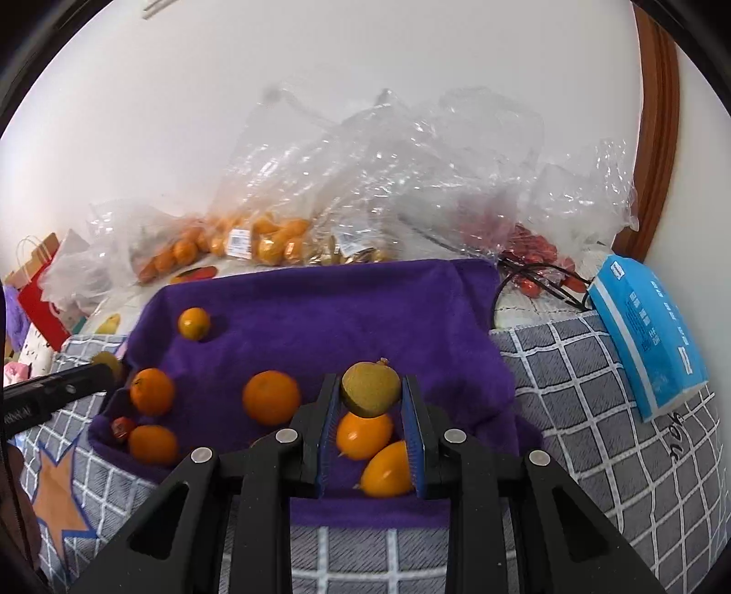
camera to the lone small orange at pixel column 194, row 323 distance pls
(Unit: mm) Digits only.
235

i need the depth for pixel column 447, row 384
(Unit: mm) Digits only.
200

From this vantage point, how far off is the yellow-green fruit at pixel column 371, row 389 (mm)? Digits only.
110

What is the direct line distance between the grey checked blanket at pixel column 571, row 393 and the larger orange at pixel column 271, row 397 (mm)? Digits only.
232

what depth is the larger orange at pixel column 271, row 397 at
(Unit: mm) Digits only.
174

